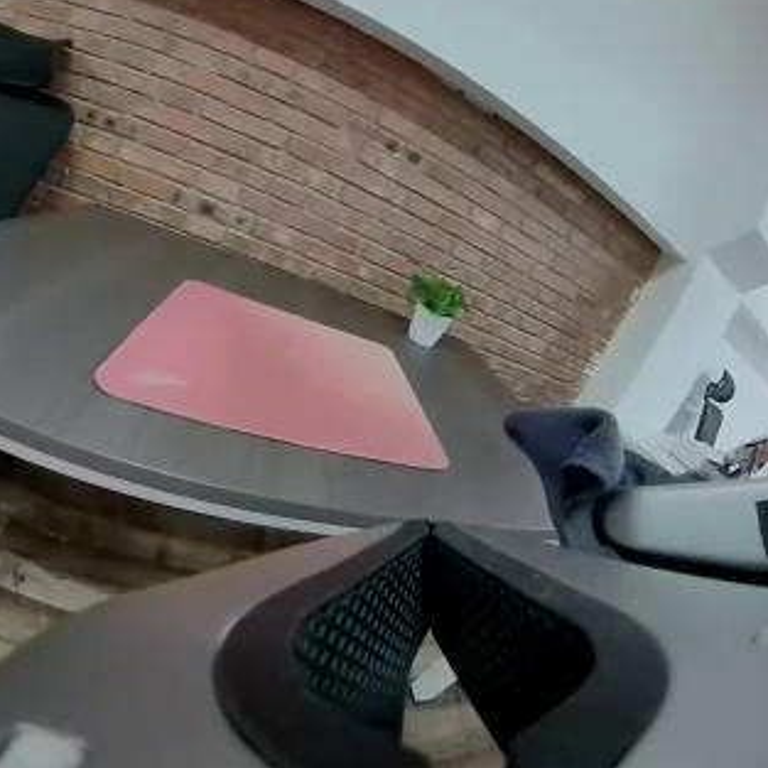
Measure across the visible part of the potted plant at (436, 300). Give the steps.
Actual size ≈ 17.0 cm
Opposite edges: (435, 342), (438, 278)
Size in the image = √((438 − 435)² + (342 − 278)²) = 64 px
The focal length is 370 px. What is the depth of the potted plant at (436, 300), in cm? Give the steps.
Depth = focal length × actual size / size in the image = 370 × 17.0 / 64 = 98.3 cm
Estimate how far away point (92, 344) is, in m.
0.339
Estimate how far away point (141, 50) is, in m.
0.635
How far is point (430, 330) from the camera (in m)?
0.962
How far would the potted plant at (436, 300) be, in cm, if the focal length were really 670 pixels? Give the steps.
Depth = focal length × actual size / size in the image = 670 × 17.0 / 64 = 178.0 cm
